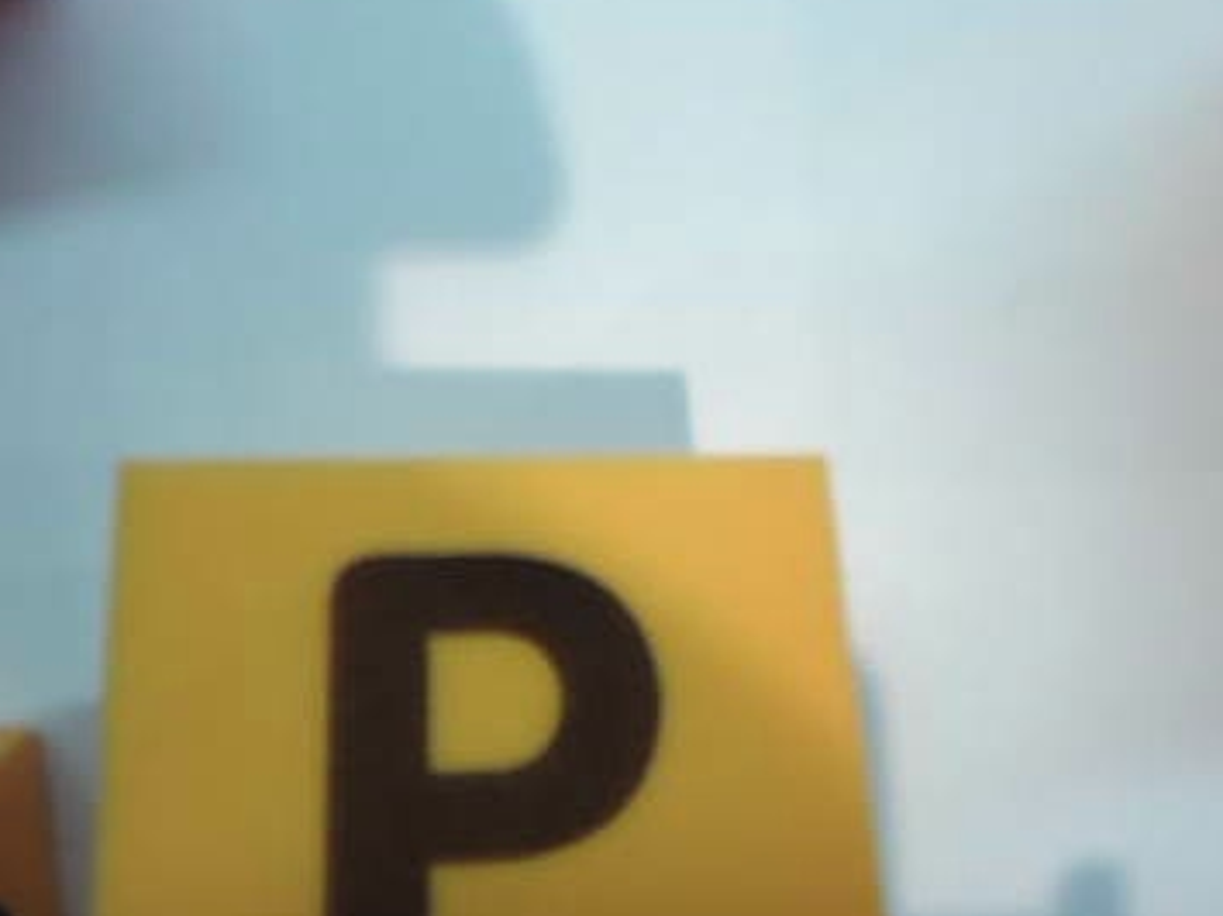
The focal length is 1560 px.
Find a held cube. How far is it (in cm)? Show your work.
Pixel: (477, 841)
Opposite edges: (100, 868), (871, 859)
Apparent size = sqrt((871 - 100)^2 + (868 - 859)^2) = 771 px
Real size: about 4.7 cm
Distance from the camera = focal length * real size / apparent size = 1560 * 4.7 / 771 = 9.5 cm
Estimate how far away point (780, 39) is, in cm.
15.8
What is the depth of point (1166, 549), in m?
0.16
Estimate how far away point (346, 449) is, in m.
0.16
